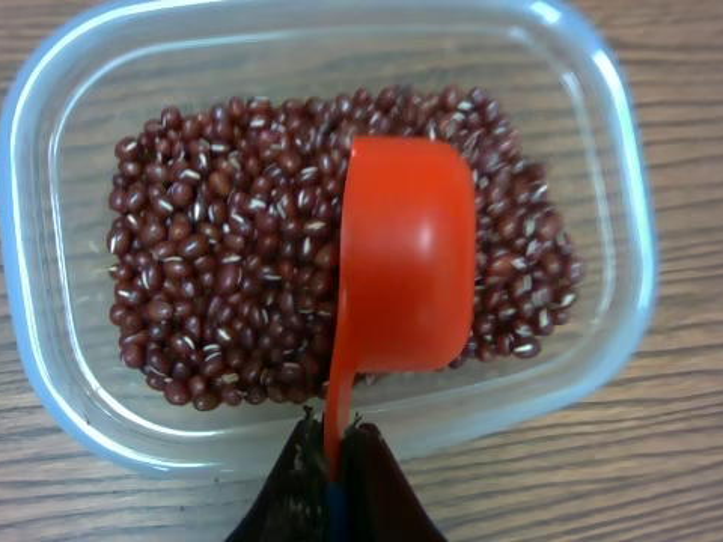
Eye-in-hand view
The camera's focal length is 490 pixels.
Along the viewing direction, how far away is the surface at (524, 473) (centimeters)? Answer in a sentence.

Its depth is about 19.8 cm.

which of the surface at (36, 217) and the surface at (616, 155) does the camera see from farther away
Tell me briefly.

The surface at (616, 155), I'd say.

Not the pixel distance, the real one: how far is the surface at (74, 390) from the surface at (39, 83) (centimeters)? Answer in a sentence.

The distance is about 6.8 cm.

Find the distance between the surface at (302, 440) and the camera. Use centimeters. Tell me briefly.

Roughly 8.2 cm.

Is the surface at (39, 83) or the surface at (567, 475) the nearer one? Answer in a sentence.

The surface at (39, 83) is the nearer one.

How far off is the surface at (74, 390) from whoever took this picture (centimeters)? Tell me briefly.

Somewhere near 10.4 cm.

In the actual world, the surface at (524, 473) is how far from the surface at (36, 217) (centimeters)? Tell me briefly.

Around 19.0 cm.

